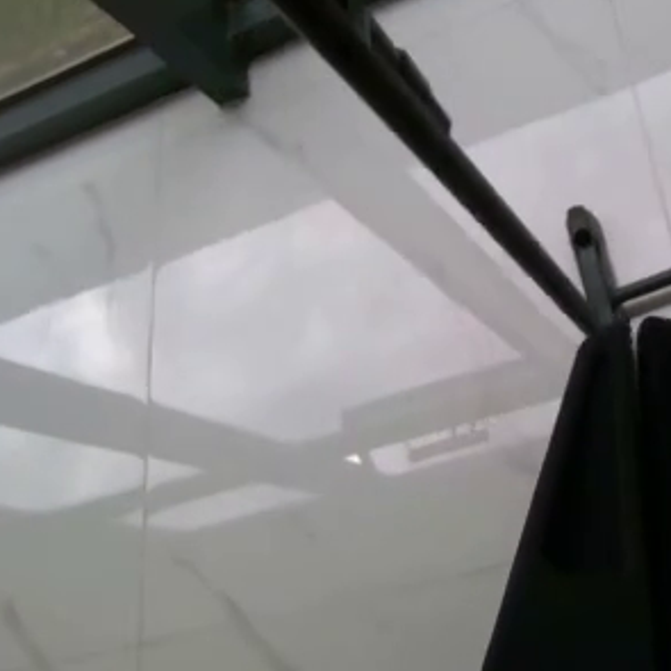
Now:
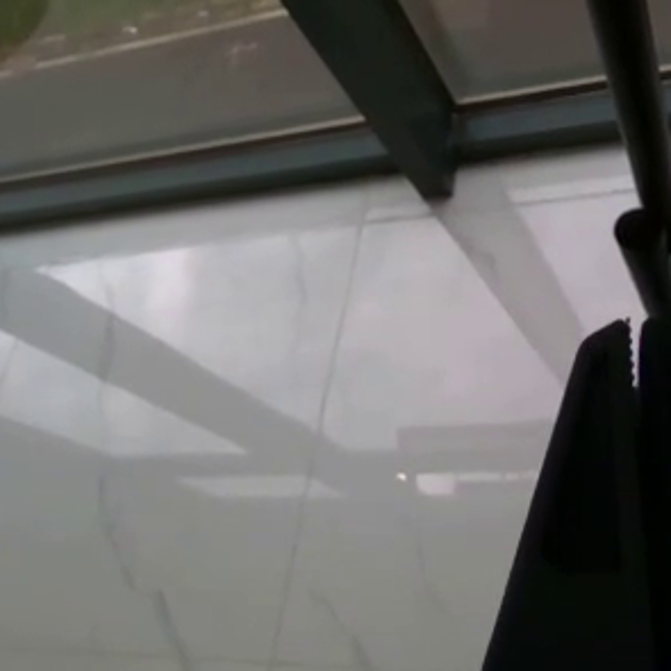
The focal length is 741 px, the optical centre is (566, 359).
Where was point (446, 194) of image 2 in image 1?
[243, 94]
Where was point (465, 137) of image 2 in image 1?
[245, 24]
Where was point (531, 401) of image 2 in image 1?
[369, 286]
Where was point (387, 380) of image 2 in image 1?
[211, 309]
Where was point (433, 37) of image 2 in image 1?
out of view
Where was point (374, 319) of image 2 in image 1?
[187, 249]
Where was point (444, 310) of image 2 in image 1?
[260, 217]
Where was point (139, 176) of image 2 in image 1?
out of view
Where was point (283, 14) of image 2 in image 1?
out of view
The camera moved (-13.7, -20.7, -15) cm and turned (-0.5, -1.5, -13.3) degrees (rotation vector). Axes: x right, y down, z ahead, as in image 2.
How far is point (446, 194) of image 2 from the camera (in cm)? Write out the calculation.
In image 1: (243, 94)
Lens distortion: small
With the camera's turn undone = (243, 94) rotated by (0.5, 1.5, 13.3) degrees = (334, 25)
Shift in y = 25 - 194 = -169 px
Pixels from centre = 25 - 359 = -334 px
Depth = (focal length * move down - pixels from centre * move ahead) / shift = (741 * (-20.7) - (-334) * (-15)) / (-169) = (-15338.7 - 5010) / (-169) = -20348.7 / (-169) = 120.4 cm
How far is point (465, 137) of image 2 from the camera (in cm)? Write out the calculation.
In image 1: (245, 24)
Lens distortion: small
With the camera's turn undone = (245, 24) rotated by (0.5, 1.5, 13.3) degrees = (352, -43)
Shift in y = -43 - 137 = -180 px
Pixels from centre = -43 - 359 = -402 px
Depth = (focal length * move down - pixels from centre * move ahead) / shift = (741 * (-20.7) - (-402) * (-15)) / (-180) = (-15338.7 - 6030) / (-180) = -21368.7 / (-180) = 118.7 cm
